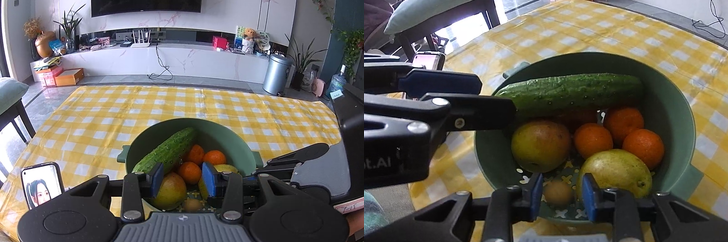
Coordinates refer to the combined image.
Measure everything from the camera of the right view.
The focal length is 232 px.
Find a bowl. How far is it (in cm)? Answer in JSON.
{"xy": [686, 113], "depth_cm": 18.9}
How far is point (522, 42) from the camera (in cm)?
46.8
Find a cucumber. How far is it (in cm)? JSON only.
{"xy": [573, 93], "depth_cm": 21.5}
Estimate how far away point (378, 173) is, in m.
0.053
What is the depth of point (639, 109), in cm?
25.1
